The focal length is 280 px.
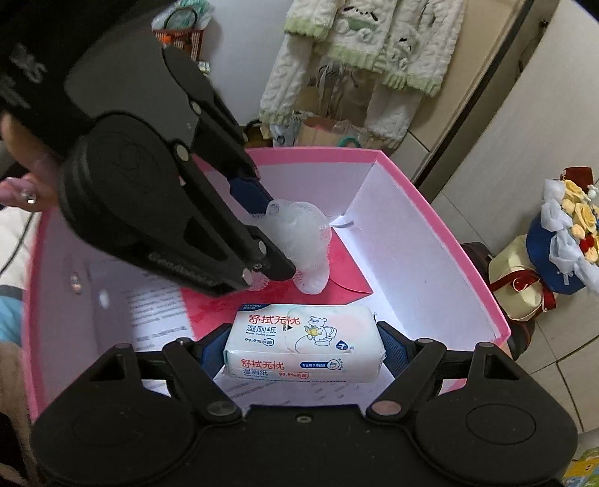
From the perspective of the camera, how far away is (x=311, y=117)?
40.97 inches

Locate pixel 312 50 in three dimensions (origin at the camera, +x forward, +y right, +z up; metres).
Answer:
(0.670, 0.028, 0.655)

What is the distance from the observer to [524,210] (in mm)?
605

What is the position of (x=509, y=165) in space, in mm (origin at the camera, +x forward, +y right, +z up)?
(609, 598, 287)

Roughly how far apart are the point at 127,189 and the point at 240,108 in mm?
1545

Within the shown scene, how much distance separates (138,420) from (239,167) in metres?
0.142

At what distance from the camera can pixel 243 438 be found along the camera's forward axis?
4.7 cm

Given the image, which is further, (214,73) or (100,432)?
(214,73)

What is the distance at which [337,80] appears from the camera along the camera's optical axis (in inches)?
46.32

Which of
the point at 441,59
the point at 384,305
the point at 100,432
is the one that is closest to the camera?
the point at 100,432

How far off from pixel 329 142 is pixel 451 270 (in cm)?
84.8

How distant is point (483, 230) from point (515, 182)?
0.631 feet

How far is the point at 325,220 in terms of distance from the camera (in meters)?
0.173

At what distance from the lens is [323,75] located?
1142mm

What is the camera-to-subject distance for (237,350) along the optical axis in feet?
0.387

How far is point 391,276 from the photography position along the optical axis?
10.80 inches

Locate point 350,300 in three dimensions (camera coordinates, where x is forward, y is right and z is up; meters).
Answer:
(0.272, 0.047, -0.035)

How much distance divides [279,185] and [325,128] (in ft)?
2.991

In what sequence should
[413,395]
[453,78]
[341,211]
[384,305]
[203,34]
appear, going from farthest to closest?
1. [203,34]
2. [453,78]
3. [341,211]
4. [384,305]
5. [413,395]

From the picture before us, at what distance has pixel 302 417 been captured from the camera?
0.182 ft

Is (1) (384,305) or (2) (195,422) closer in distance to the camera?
(2) (195,422)

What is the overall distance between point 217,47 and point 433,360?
1.455 m
